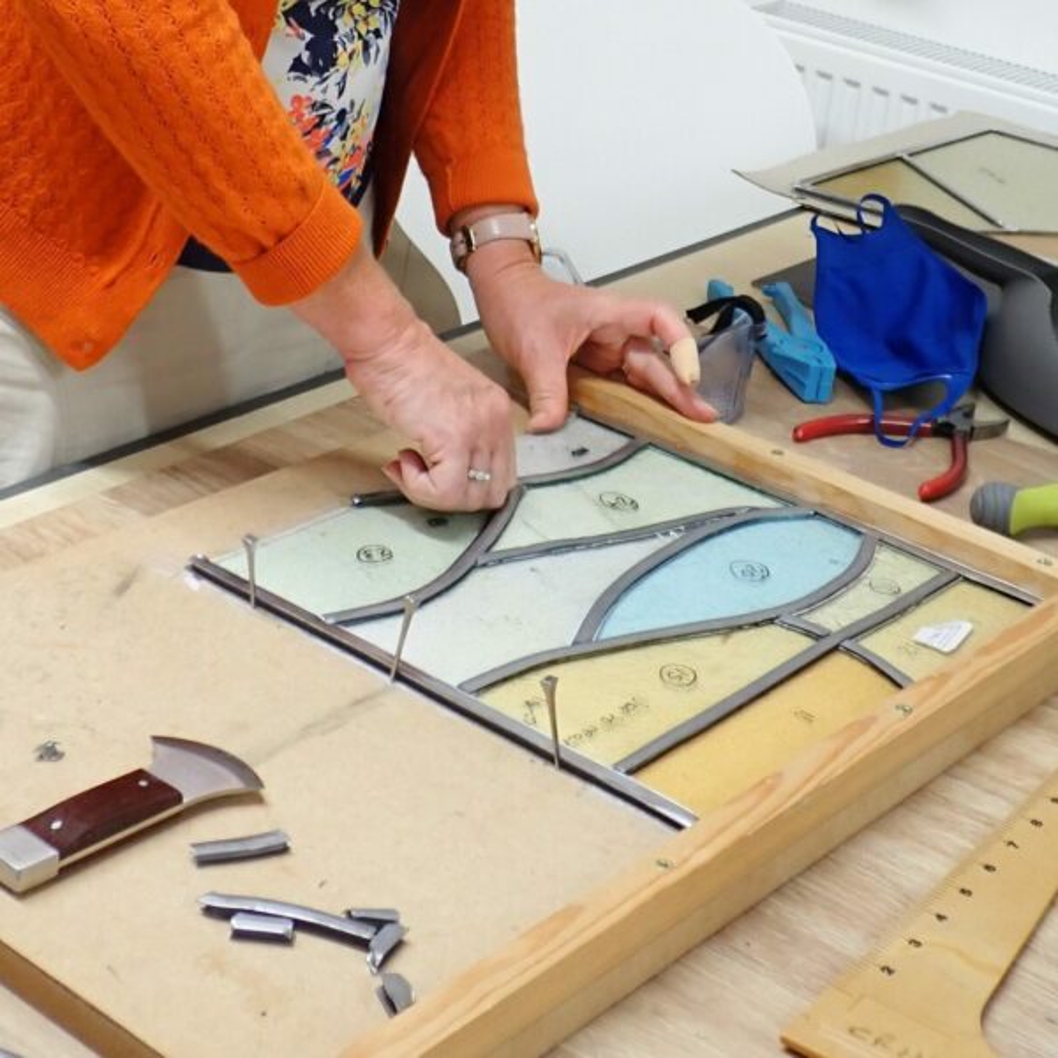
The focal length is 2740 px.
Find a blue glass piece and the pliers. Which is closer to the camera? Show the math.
Blue glass piece: pixel (734, 575), depth ~ 150.4 cm
Pliers: pixel (901, 427), depth ~ 170.0 cm
Compare the depths: 150.4 < 170.0
Answer: blue glass piece
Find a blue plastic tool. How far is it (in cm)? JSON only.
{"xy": [792, 346], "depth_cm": 174.7}
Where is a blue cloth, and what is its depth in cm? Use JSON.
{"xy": [896, 312], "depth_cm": 175.5}
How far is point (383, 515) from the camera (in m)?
1.539
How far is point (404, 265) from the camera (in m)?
1.881
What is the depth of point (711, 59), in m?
2.272
